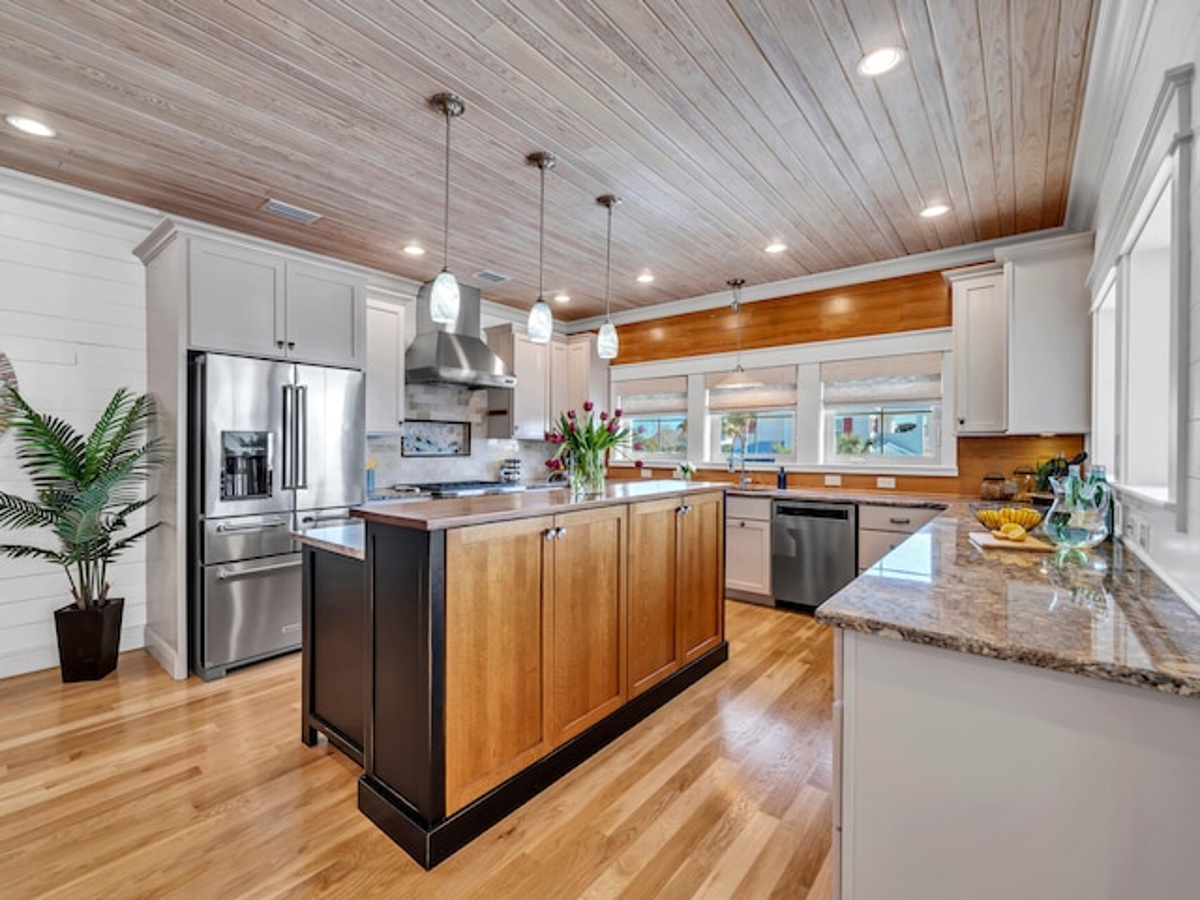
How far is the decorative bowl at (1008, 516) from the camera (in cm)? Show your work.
Endpoints: (975, 517), (1042, 519)
Actual span ≈ 27.9 cm
Apparent span = √((1042 - 975)² + (519 - 517)²) = 67 px
Focal length ≈ 560 px
Distance = focal length × actual span / apparent span = 560 × 27.9 / 67 = 233.2 cm
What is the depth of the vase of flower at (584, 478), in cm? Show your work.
Endpoints: (584, 450), (584, 499)
Actual span ≈ 24.5 cm
Apparent span = 499 - 450 = 49 px
Distance = focal length × actual span / apparent span = 560 × 24.5 / 49 = 280.0 cm
